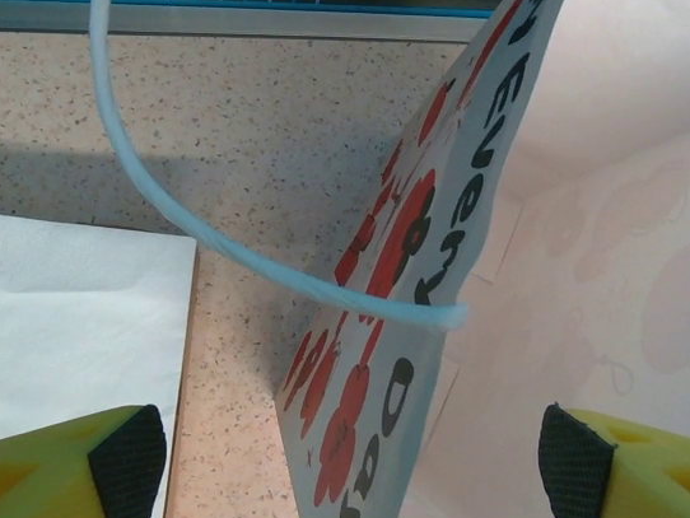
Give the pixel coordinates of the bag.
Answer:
(383, 264)

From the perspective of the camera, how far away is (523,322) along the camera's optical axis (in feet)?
1.014

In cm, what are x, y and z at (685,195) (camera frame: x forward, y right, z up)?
(21.9, 15.3, 2.9)

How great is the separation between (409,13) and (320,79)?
0.097m

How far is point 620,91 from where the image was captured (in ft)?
0.710

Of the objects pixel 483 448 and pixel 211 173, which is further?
pixel 211 173

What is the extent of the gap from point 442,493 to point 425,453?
28mm

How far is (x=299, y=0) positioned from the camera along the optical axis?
378mm

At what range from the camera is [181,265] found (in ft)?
0.893

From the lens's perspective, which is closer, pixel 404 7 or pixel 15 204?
pixel 15 204

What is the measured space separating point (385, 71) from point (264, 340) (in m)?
0.219

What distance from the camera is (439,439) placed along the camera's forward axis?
1.122 ft

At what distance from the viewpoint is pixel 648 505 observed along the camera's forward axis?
2.44 inches

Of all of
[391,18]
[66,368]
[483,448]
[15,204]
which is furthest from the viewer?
[391,18]

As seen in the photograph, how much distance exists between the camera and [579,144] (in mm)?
271

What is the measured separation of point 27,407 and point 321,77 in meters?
0.281

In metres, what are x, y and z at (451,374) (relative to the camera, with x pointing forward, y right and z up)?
(0.355, 0.076, -0.083)

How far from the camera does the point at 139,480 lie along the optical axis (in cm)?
8.4
